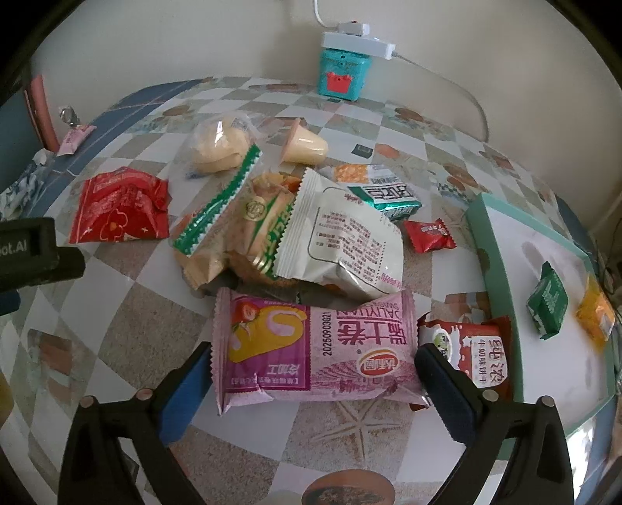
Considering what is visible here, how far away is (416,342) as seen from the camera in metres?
0.105

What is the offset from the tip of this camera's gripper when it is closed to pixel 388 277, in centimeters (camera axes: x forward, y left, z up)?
(0.1, -4.0, 3.5)

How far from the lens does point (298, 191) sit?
12.5 cm

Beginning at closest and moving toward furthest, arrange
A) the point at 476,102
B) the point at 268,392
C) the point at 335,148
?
the point at 268,392
the point at 335,148
the point at 476,102

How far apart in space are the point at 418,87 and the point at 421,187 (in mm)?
289

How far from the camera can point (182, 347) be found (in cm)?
11.9

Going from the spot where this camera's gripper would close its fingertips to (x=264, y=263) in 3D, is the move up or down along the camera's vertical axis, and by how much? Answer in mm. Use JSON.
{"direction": "up", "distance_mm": 41}

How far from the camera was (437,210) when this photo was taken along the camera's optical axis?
201mm

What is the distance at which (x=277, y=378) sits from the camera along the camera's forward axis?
8.9 cm

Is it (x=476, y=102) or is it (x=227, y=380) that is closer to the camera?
(x=227, y=380)

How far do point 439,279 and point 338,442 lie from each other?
0.431 ft

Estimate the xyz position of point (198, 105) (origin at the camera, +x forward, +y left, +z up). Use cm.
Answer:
(27.9, 18.7, 27.1)

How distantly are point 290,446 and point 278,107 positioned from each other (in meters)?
0.375

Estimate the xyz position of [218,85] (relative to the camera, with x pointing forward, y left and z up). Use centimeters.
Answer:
(33.2, 19.0, 37.0)

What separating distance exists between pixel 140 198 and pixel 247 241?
0.113m

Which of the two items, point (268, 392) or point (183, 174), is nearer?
point (268, 392)

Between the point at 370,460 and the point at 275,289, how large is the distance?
115 millimetres

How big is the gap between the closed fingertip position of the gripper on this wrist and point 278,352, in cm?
4.0

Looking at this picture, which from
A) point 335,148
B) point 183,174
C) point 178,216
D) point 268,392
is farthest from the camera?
point 335,148

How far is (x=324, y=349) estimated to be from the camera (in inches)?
3.78

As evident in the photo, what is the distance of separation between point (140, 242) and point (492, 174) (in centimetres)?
45.1

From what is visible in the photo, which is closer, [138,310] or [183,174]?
[138,310]

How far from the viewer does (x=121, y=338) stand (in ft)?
0.370

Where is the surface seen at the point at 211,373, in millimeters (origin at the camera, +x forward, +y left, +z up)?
(93, 46, -44)

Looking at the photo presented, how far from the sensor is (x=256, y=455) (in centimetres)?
9.5

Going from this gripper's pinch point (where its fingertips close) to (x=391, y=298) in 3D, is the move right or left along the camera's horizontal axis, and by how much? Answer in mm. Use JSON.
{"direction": "right", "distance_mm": 37}

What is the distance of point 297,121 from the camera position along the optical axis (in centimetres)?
18.1
